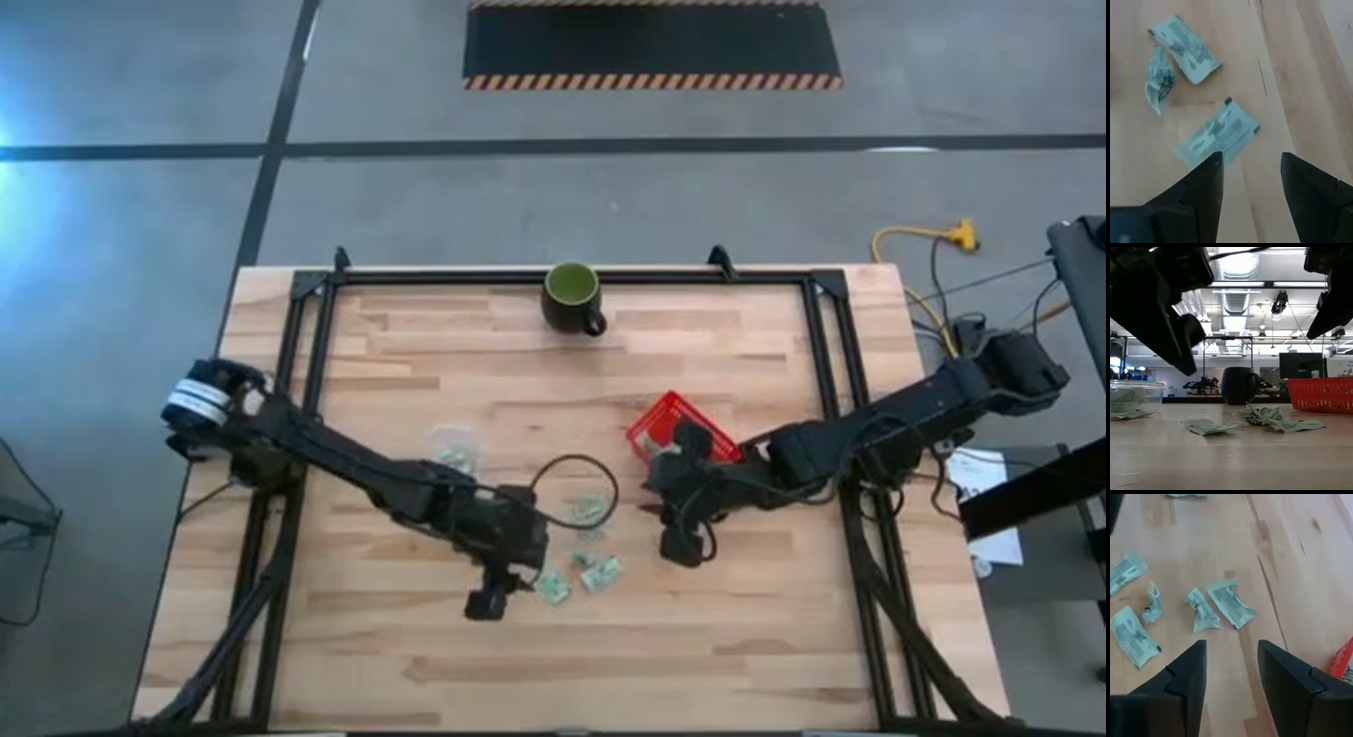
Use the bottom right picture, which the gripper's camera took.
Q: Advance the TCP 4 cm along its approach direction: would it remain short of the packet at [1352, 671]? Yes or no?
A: Yes
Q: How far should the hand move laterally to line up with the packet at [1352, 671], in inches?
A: Right by 4.3 in
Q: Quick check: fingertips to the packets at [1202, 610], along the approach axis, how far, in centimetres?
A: 11.4 cm
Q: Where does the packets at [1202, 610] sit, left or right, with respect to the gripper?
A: Left
